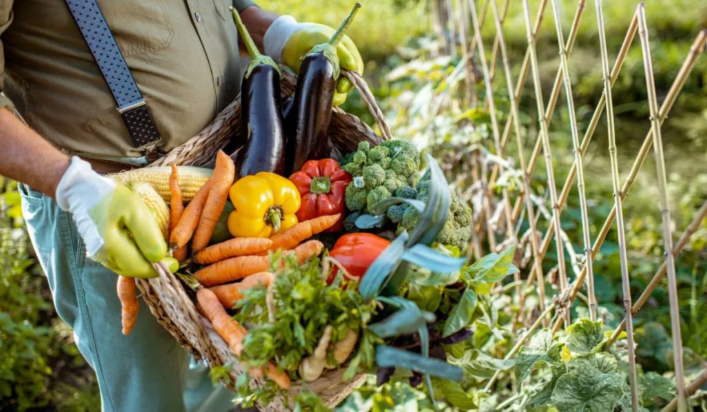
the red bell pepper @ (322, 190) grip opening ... 71 millimetres
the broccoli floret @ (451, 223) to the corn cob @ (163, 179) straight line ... 364 millimetres
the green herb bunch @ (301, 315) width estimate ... 133 millimetres
